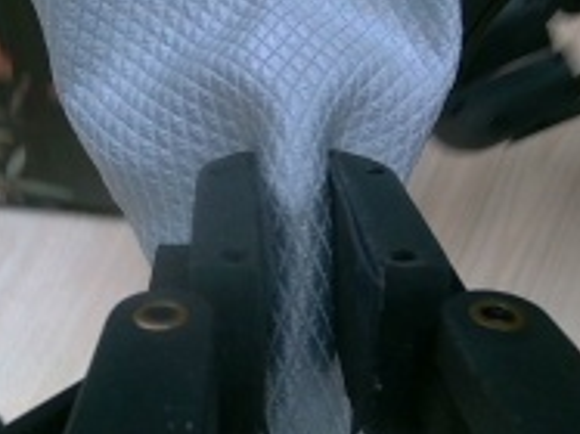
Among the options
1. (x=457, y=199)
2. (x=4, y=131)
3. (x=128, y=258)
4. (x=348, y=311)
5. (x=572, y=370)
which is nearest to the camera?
(x=572, y=370)

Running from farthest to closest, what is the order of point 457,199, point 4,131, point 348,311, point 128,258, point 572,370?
point 457,199 → point 128,258 → point 4,131 → point 348,311 → point 572,370

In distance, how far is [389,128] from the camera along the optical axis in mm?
100

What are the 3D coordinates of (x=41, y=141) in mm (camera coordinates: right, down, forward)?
(-73, -22, 191)

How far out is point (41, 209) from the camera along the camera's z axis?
0.775 feet

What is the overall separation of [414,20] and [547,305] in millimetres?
197

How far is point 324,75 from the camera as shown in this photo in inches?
3.62

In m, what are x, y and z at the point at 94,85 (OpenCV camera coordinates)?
(-0.029, -0.019, 0.095)

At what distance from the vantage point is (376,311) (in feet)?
0.245

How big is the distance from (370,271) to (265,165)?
2.4 centimetres

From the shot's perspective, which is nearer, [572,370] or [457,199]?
[572,370]

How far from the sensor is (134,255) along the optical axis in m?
0.240

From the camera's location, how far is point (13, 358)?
22.2 cm

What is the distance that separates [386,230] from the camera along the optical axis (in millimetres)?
79

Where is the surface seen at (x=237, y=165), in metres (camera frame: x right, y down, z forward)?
(-0.007, -0.007, 0.091)

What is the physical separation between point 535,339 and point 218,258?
3.2cm

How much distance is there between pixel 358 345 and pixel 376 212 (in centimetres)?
1.6

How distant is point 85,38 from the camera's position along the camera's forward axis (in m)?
0.092

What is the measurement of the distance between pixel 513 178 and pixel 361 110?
0.654 ft

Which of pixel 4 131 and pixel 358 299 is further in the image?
pixel 4 131

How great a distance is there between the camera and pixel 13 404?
21.9 cm

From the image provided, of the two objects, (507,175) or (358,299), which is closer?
(358,299)
